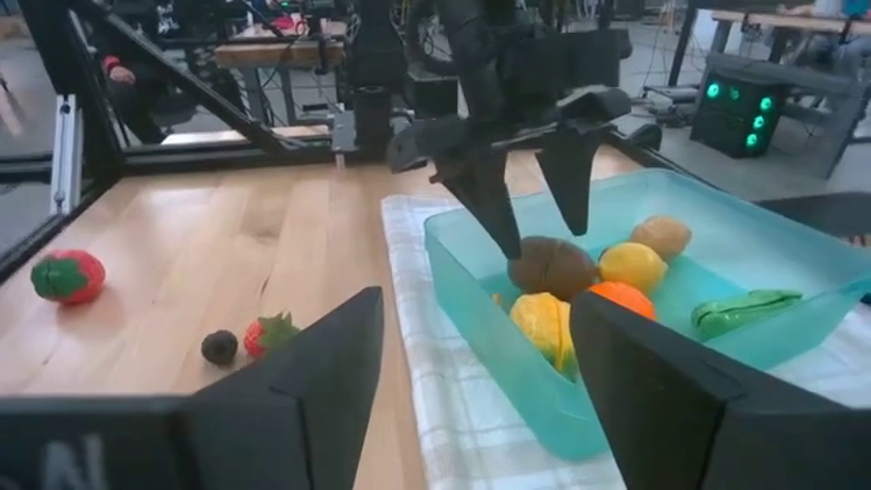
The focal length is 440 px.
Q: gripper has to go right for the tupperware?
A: yes
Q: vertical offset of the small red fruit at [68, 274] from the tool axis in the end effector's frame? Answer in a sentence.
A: The gripper should go 0.089 m down.
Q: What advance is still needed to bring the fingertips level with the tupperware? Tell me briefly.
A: The tupperware: 0.237 m.
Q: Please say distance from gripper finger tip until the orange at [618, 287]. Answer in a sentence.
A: It measures 0.229 m.
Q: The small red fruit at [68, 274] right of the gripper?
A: no
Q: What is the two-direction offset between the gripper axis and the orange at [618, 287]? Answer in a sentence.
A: It's 0.117 m right and 0.082 m down in the gripper's frame.
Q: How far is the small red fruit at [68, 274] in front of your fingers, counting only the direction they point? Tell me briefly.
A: 0.213 m from the fingertips.
